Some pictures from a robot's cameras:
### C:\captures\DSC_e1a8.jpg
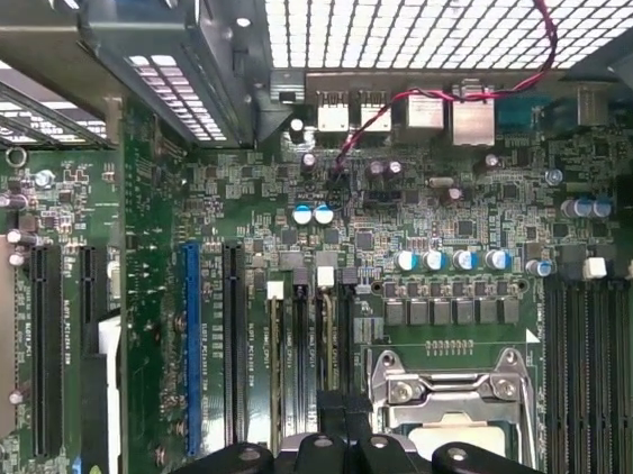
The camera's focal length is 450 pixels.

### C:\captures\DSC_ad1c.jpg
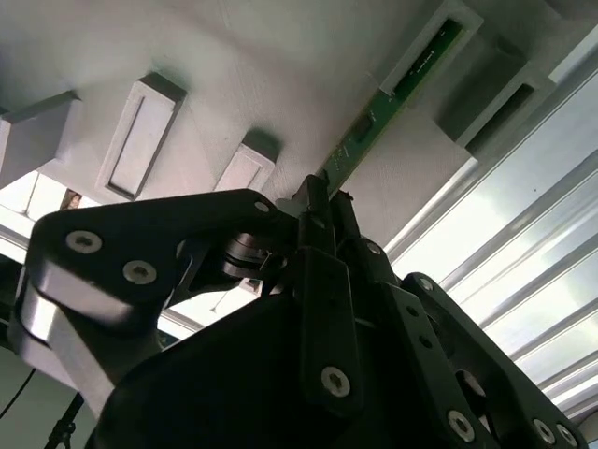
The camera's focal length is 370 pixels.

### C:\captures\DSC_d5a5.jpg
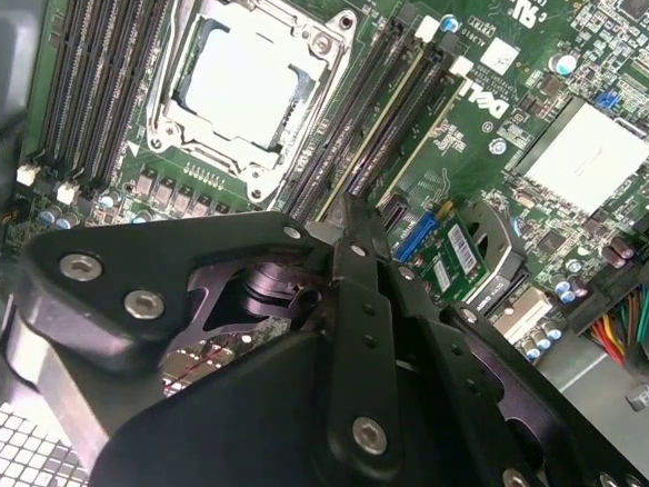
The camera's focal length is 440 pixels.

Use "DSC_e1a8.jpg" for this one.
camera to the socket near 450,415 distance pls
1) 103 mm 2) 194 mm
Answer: 2) 194 mm
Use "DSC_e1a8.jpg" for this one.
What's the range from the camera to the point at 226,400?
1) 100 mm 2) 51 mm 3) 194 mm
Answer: 3) 194 mm
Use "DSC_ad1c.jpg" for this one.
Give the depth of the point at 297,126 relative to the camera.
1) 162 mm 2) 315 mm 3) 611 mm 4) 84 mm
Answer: 1) 162 mm
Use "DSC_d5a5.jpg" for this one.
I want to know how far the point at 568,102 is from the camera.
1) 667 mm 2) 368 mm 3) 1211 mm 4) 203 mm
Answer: 4) 203 mm
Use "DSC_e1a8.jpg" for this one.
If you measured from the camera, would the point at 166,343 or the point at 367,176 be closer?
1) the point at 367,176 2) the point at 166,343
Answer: 2) the point at 166,343
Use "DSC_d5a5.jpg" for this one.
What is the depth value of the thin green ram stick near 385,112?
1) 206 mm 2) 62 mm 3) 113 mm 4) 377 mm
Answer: 1) 206 mm
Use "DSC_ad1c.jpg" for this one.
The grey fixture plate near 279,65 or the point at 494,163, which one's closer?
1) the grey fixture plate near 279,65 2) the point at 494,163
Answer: 1) the grey fixture plate near 279,65
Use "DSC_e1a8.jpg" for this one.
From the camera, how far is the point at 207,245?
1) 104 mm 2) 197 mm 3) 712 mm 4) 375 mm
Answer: 2) 197 mm
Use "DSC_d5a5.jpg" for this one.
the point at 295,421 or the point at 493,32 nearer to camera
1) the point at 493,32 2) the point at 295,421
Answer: 2) the point at 295,421
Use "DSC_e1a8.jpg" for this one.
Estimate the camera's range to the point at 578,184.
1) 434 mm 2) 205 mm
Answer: 2) 205 mm
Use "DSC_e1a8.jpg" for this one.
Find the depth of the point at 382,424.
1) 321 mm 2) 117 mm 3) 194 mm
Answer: 3) 194 mm
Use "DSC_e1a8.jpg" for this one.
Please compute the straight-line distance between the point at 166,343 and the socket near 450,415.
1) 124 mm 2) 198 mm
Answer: 1) 124 mm
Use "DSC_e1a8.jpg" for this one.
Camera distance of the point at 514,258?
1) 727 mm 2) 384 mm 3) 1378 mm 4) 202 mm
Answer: 4) 202 mm
